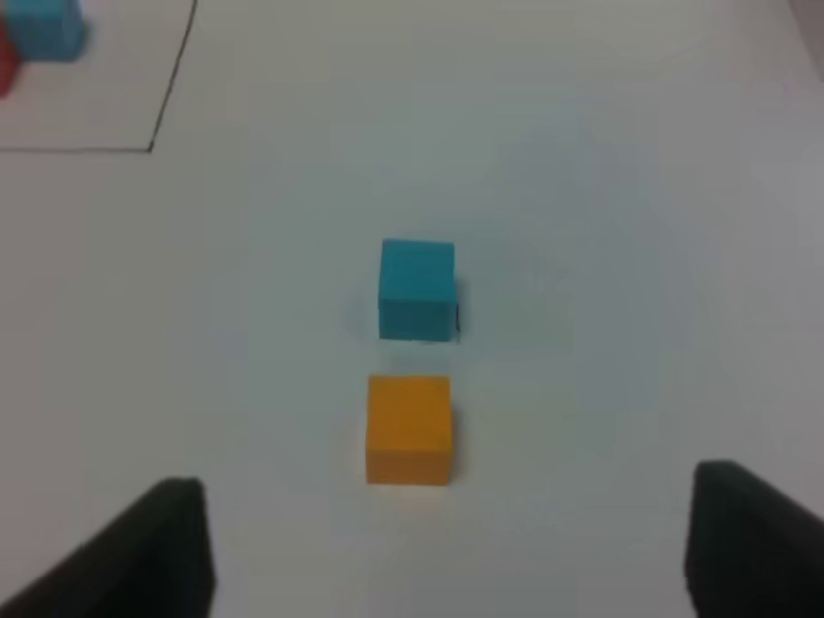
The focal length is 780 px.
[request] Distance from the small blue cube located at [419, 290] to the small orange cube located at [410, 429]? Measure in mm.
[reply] Around 83 mm, point to point.
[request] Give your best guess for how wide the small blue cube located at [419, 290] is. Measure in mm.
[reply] Probably around 42 mm.
